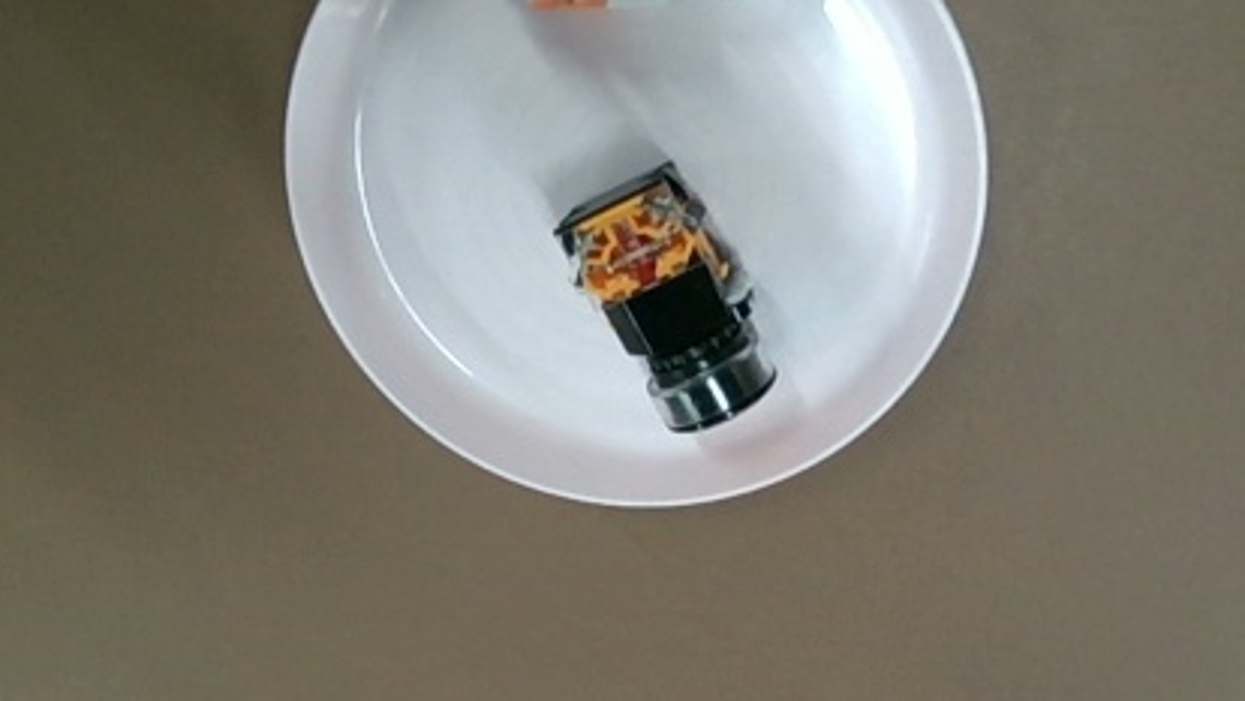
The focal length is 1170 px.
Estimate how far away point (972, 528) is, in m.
0.363
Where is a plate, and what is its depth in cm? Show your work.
Pixel: (458, 115)
Opposite edges: (287, 159), (984, 159)
Span in pixels = 984 - 287 = 697 px
Real span: about 18.4 cm
Distance from the camera = focal length * real span / span in pixels = 1170 * 18.4 / 697 = 30.9 cm
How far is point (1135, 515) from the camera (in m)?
0.362
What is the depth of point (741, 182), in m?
0.320
